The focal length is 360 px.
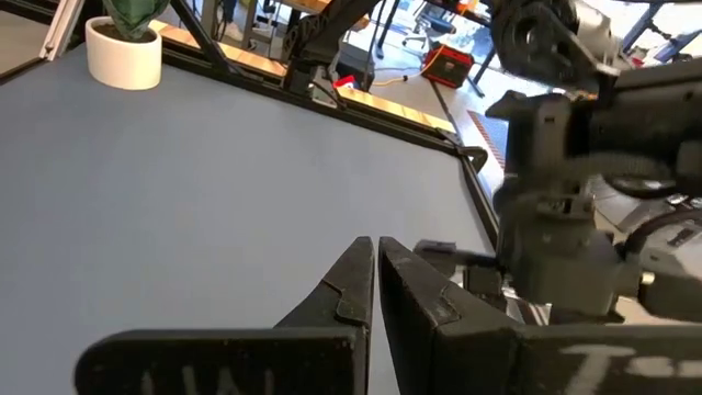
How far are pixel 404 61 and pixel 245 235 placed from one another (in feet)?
12.685

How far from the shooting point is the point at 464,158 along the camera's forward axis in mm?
748

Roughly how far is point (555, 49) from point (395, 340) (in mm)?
224

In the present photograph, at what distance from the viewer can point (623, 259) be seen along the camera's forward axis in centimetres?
21.0

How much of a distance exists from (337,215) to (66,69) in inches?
18.12

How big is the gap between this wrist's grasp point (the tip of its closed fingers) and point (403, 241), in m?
0.399

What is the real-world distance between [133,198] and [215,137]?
16.7 centimetres

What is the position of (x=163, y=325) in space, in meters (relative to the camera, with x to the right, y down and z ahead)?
(-0.159, 0.111, 0.306)

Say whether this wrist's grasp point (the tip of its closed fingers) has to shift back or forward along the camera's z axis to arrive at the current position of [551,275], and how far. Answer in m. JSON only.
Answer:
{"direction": "forward", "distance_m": 0.107}

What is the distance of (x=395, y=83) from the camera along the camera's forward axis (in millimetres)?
3459

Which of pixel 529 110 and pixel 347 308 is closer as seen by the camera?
pixel 347 308

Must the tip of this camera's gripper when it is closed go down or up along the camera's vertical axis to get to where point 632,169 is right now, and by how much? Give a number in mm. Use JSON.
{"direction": "up", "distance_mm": 34}

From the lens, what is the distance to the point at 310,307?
0.066 m

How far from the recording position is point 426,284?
7.5cm

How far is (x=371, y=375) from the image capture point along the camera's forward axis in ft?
1.112

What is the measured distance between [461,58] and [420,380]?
425.3 cm

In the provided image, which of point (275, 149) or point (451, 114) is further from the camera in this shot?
point (451, 114)

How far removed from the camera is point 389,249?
0.096 m

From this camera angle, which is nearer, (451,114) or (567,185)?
(567,185)

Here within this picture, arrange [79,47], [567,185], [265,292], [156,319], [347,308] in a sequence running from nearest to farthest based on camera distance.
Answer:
[347,308] < [567,185] < [156,319] < [265,292] < [79,47]

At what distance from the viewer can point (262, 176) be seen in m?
0.502

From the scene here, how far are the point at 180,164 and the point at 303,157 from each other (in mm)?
183

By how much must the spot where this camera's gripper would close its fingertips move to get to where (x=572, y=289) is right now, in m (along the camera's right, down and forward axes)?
(0.123, 0.037, 0.104)

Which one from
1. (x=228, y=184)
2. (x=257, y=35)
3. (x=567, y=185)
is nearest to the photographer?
(x=567, y=185)

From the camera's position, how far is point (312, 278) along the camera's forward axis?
0.398 meters

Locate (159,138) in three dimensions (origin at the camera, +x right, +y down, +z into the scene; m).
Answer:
(-0.258, -0.078, 0.486)

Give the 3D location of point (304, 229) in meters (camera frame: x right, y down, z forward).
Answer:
(-0.056, 0.042, 0.450)
